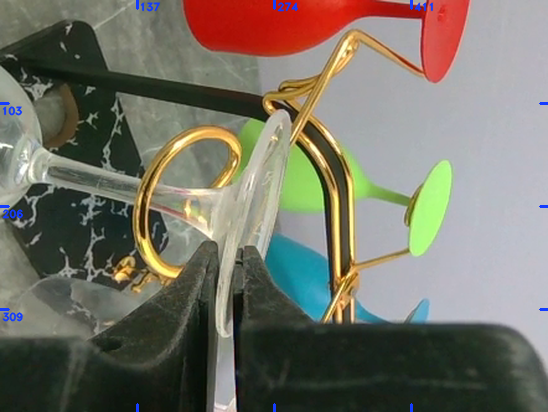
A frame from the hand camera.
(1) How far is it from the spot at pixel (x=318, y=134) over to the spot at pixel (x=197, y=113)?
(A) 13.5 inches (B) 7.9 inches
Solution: A
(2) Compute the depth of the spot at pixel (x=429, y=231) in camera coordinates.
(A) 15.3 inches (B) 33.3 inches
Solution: A
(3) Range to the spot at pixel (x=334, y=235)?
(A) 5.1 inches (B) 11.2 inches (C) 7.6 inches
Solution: B
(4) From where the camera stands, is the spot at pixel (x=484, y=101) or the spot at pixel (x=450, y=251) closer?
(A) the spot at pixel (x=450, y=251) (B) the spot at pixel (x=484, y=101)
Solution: B
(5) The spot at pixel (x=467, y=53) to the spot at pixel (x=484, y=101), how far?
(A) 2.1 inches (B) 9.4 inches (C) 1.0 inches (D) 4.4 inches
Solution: A
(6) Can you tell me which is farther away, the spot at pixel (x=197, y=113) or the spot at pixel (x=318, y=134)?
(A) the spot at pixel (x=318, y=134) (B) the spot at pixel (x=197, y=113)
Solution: B
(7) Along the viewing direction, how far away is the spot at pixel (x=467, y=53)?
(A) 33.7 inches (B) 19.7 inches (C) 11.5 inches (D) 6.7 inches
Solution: B
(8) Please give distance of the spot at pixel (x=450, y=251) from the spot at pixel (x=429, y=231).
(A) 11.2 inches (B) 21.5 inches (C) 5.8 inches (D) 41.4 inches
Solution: A
